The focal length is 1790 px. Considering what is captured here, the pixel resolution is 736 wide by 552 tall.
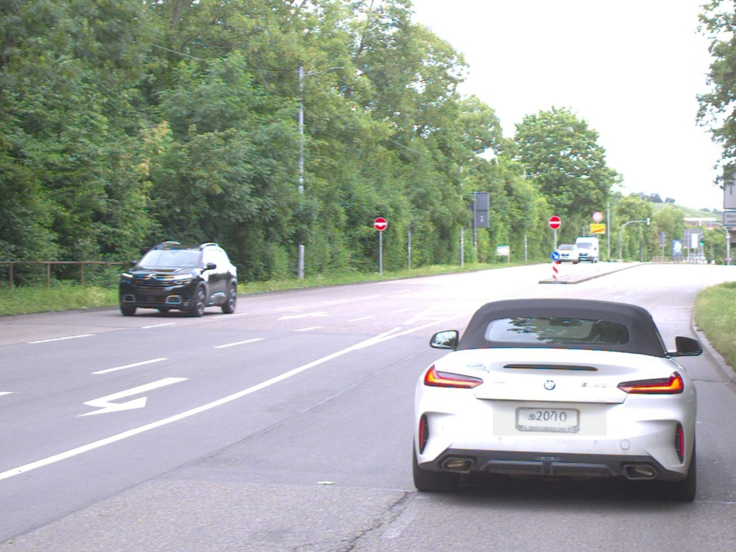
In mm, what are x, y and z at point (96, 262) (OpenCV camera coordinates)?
(-7134, -348, 47067)

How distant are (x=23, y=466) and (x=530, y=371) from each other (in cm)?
433

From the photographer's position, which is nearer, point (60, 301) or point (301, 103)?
point (60, 301)

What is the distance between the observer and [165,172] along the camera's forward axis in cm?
5319

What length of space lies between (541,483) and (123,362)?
1489 cm

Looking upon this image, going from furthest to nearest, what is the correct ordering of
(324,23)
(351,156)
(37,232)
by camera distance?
(351,156)
(324,23)
(37,232)

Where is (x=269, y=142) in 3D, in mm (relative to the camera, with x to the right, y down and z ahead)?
(-3224, -4331, 58413)

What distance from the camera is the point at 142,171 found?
5323cm

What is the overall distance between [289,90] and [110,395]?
46580 mm

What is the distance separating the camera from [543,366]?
428 inches

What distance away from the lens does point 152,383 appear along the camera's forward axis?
2150cm

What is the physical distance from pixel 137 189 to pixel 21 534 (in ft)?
131

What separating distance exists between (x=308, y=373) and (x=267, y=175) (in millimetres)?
34550

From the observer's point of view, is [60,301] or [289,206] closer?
[60,301]

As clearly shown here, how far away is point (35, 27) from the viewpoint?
1400 inches

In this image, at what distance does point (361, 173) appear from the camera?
7997cm

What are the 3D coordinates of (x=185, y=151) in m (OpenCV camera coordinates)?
(-5.34, -3.64, 52.49)

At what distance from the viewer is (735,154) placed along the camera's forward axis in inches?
2352

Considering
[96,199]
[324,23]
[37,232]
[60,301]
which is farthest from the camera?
[324,23]

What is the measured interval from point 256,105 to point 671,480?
47.7 m

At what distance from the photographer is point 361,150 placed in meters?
73.6

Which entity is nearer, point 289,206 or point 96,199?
point 96,199

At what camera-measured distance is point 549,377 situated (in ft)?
35.2
